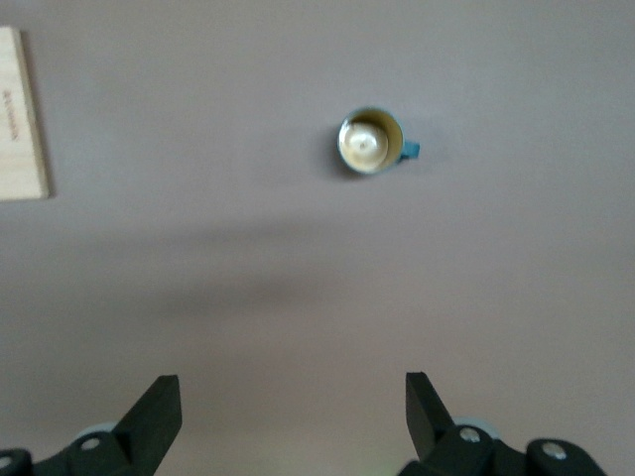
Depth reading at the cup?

That's 54.8 centimeters.

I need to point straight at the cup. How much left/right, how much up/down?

The move is 8.8 centimeters right and 15.2 centimeters up.

